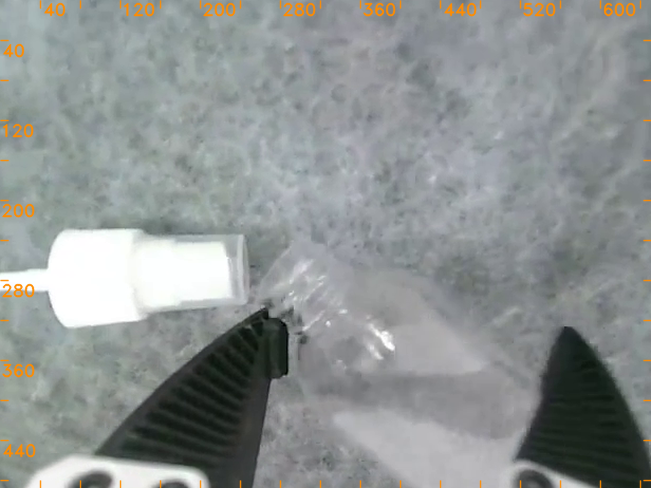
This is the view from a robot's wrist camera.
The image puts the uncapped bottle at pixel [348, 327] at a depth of 13.4cm.
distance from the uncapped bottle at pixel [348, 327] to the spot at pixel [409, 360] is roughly 2.1cm
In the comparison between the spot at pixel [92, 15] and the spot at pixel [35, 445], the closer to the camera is the spot at pixel [92, 15].
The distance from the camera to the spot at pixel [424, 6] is 10.0cm.
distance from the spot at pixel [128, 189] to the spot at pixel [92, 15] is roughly 3.9cm
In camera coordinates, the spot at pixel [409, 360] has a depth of 13.8cm.
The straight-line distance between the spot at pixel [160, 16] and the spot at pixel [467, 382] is 12.4cm.
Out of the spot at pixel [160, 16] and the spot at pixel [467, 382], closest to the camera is the spot at pixel [160, 16].
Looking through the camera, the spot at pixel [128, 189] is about 11.9cm away.
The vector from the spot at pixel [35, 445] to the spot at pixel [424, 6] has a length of 16.8cm.
